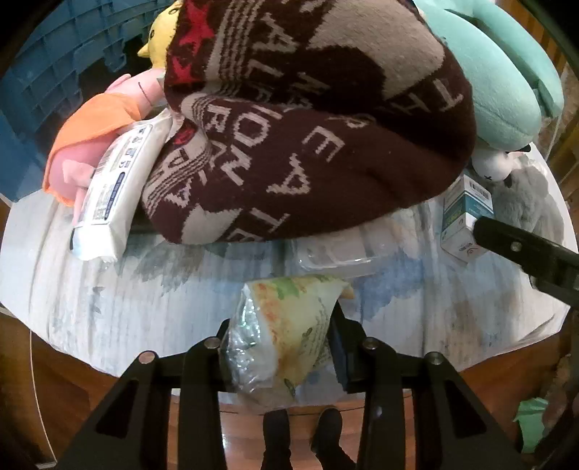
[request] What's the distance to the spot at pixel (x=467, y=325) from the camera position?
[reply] Roughly 5 in.
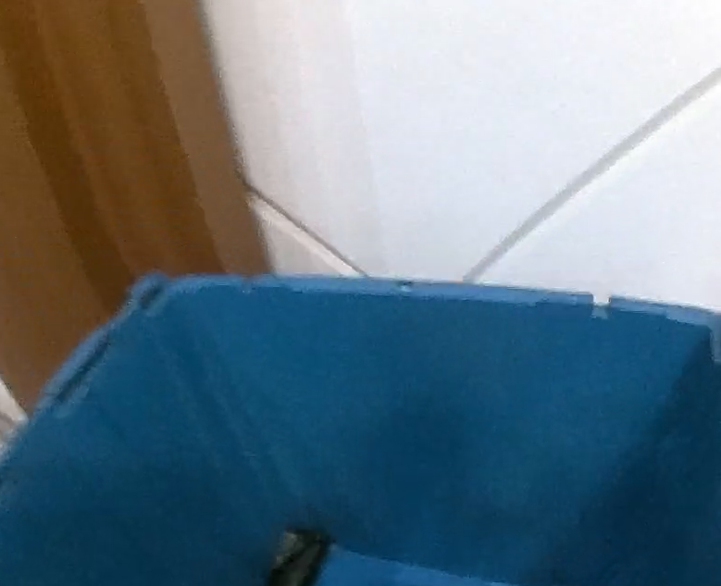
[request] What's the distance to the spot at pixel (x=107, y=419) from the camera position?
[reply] Roughly 14 in.
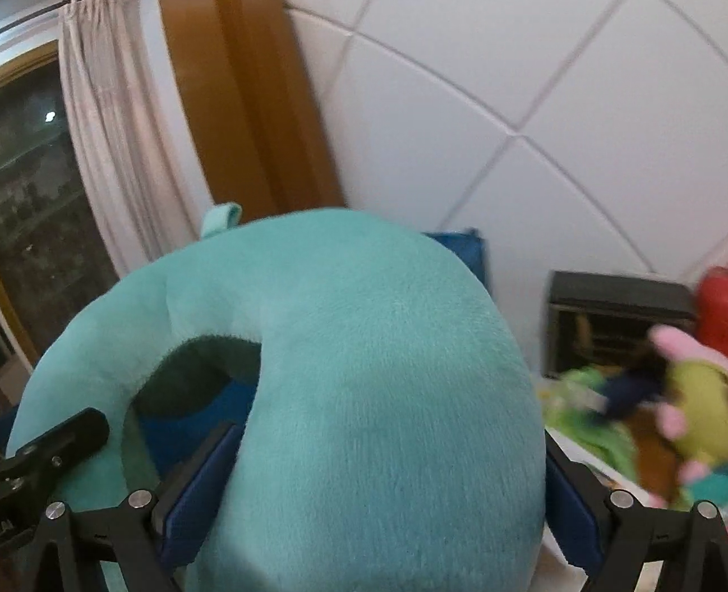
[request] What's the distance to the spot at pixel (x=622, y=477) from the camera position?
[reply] Roughly 8 in.
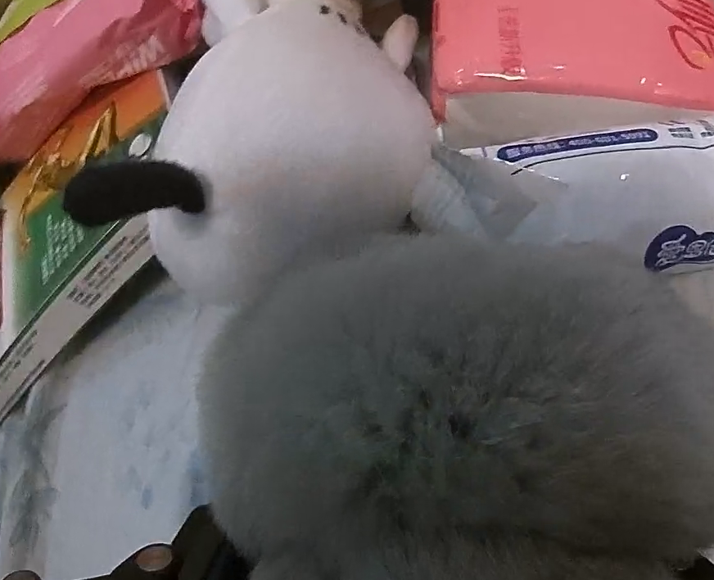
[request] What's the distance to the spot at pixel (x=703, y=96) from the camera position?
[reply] Roughly 3 in.
